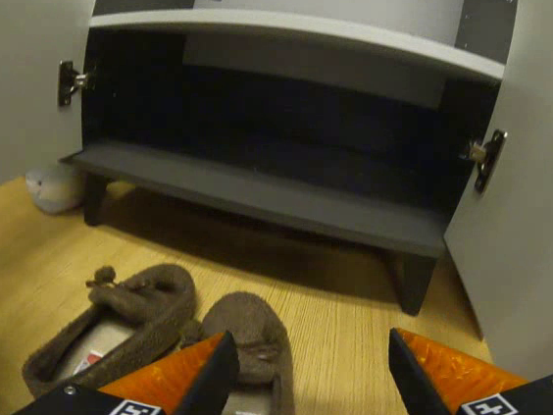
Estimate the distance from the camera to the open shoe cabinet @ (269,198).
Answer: 12.8 in from the camera.
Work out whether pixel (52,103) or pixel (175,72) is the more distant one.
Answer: The more distant is pixel (175,72).
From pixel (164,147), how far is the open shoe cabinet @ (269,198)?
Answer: I'd say 7.9 in.
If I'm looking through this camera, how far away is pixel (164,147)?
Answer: It's about 16.5 in away.
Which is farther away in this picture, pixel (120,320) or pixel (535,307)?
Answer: That would be pixel (120,320).
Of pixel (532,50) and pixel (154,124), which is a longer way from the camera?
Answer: My answer is pixel (154,124).
